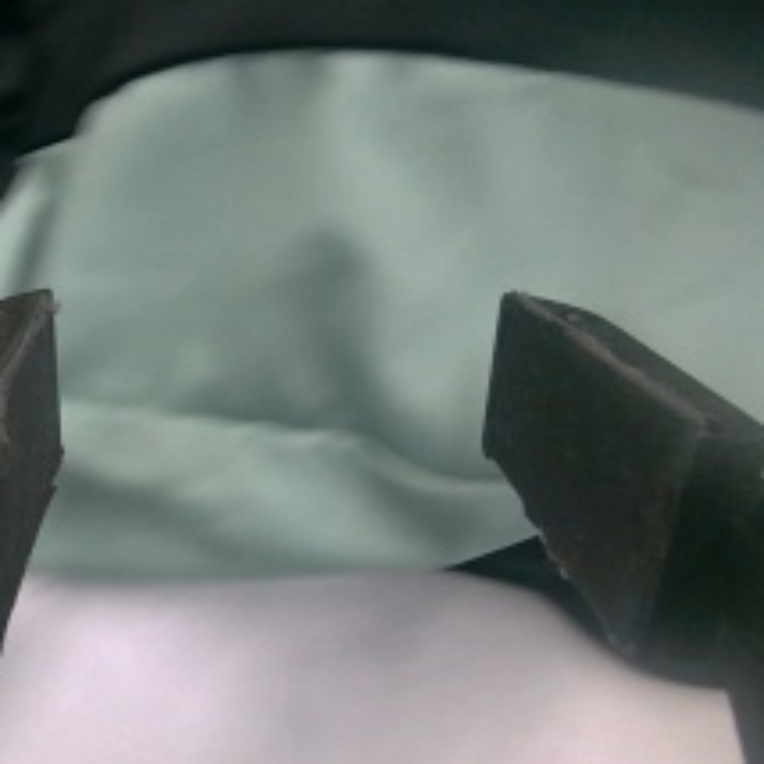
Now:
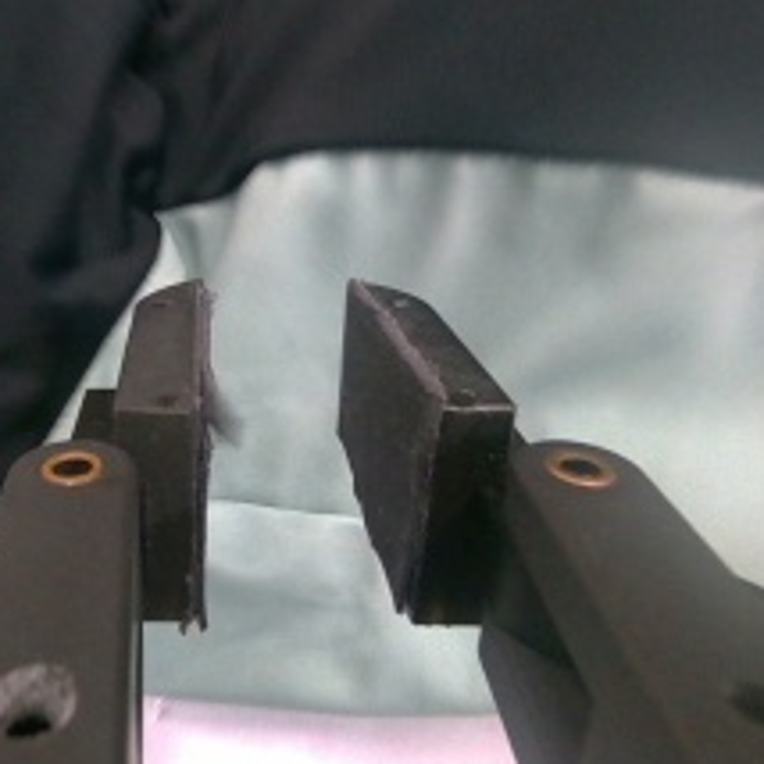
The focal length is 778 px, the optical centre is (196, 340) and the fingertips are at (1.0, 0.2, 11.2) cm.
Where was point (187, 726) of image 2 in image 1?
[77, 607]
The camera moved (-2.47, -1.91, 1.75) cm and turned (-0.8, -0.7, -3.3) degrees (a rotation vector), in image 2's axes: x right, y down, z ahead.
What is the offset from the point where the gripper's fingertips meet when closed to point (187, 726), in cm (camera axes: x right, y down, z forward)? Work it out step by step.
In image 1: (77, 607)
Lens distortion: small
Corrected for the turn = (77, 607) rotated by (0.8, 0.7, 3.3) degrees = (72, 587)
Disparity in y = 587 − 726 = -139 px
Pixels from centre = 587 − 340 = 247 px
Depth = (focal length × move down − pixels from centre × move ahead) ÷ disparity = (778 × (-1.91) − 247 × 1.75) ÷ (-139) = (-1485.98 − 432.25) ÷ (-139) = -1918.23 ÷ (-139) = 13.8 cm
Right of the camera = (x − centre x) × depth ÷ focal length = (187 − 196) × 13.8 ÷ 778 = -0.2 cm
Down from the camera = (y − centre y) × depth ÷ focal length = (726 − 340) × 13.8 ÷ 778 = 6.8 cm
Offset = (right, down, depth) − fingertips = (-0.2, 6.8, 13.8) − (1.0, 0.2, 11.2) = (-1.2, 6.6, 2.6) cm
Between the fingers? no
